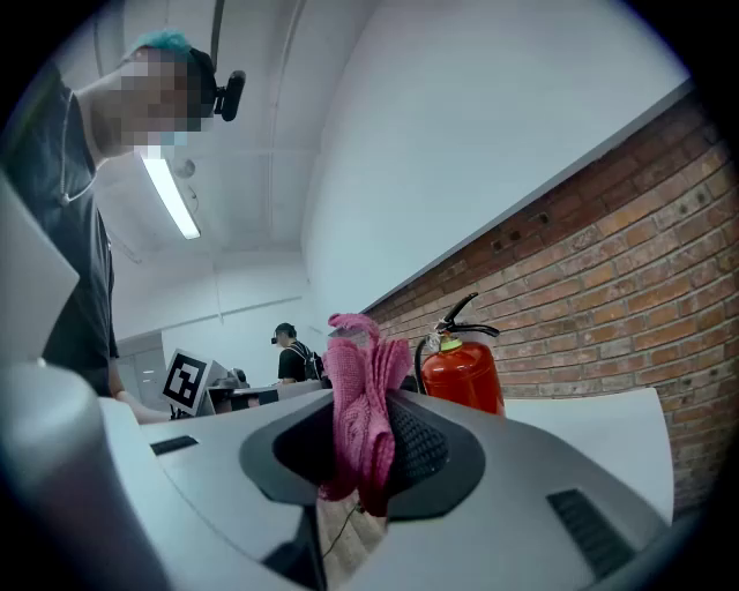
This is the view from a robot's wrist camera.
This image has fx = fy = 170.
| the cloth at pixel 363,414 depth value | 0.08 meters |
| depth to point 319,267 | 2.08 meters |
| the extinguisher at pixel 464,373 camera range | 0.23 meters |
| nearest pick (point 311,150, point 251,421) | point 251,421 |
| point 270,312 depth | 2.35 meters |
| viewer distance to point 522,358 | 0.53 meters |
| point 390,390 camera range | 0.10 meters |
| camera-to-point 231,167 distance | 1.23 meters |
